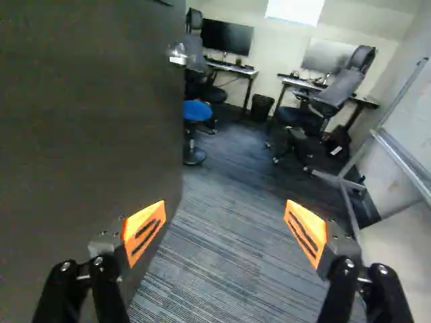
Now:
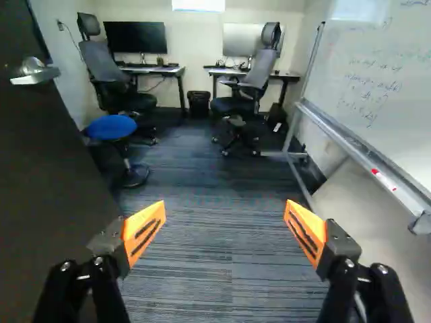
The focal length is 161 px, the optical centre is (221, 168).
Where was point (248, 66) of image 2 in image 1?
[323, 82]
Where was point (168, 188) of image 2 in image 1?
[217, 175]
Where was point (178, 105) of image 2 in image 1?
[241, 105]
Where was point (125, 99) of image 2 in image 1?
[203, 90]
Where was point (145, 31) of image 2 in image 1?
[235, 32]
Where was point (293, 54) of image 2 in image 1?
[378, 81]
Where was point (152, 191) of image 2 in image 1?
[204, 174]
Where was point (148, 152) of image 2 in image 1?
[206, 139]
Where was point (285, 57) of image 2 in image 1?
[366, 81]
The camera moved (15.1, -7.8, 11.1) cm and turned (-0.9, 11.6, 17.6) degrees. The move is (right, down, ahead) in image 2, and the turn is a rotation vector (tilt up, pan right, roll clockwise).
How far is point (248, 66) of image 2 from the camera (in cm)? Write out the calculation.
Same point in image 1: (323, 82)
Lens distortion: small
With the camera's turn undone = (323, 82) rotated by (0.9, -11.6, -17.6) degrees = (256, 66)
Shift in x = 256 - 248 = 8 px, too small to triangulate
Depth by eye ≈ 242.6 cm
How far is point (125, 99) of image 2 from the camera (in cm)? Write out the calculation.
Same point in image 1: (203, 90)
Lens distortion: small
With the camera's turn undone = (203, 90) rotated by (0.9, -11.6, -17.6) degrees = (144, 97)
Shift in x = 144 - 125 = 19 px
Pixels from centre = 144 - 221 = -77 px
Depth = (focal length · move right - pixels from centre · move ahead) / shift = (161 · 15.1 - (-77) · 11.1) / 19 = (2431.1 - (-854.7)) / 19 = 3285.8 / 19 = 172.9 cm
